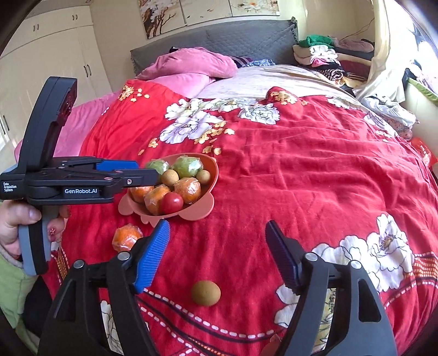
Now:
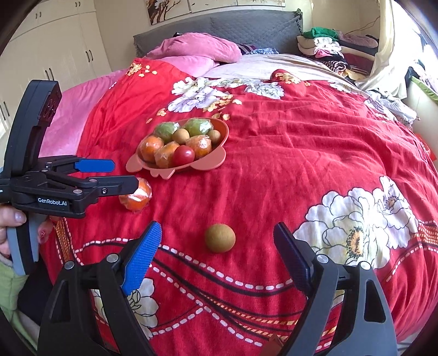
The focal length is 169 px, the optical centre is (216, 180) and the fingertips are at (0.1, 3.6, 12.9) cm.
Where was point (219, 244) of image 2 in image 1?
[205, 299]
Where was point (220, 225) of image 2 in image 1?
[206, 282]
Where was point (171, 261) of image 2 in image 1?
[163, 308]
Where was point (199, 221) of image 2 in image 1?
[187, 274]
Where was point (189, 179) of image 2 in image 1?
[178, 228]
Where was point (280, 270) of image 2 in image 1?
[261, 322]
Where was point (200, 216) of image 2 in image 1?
[188, 269]
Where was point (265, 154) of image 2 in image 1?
[255, 201]
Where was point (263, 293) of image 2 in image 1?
[245, 340]
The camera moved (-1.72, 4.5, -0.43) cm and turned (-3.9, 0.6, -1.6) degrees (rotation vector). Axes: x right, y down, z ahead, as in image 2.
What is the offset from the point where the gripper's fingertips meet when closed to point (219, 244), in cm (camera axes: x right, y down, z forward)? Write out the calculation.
In image 1: (205, 299)
Lens distortion: too large to triangulate
Depth ≈ 13.3 cm
Right of the camera ≈ 0.2 cm
Down from the camera ≈ 5.3 cm
From the fingertips = (right, down, depth) - fingertips = (0.2, 5.3, 13.3) - (0.1, 3.6, 12.9) = (0.1, 1.7, 0.4) cm
If I closed now, would that point be between the fingertips? maybe
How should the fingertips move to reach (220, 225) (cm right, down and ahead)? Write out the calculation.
In image 1: (206, 282)
Lens distortion: too large to triangulate
Depth ≈ 14.4 cm
Right of the camera = (x - centre x) · depth / focal length = (220 - 216) · 14.4 / 169 = 0.3 cm
Down from the camera = (y - centre y) · depth / focal length = (225 - 180) · 14.4 / 169 = 3.8 cm
From the fingertips = (right, down, depth) - fingertips = (0.3, 3.8, 14.4) - (0.1, 3.6, 12.9) = (0.2, 0.2, 1.5) cm
If I closed now, would that point be between the fingertips? maybe
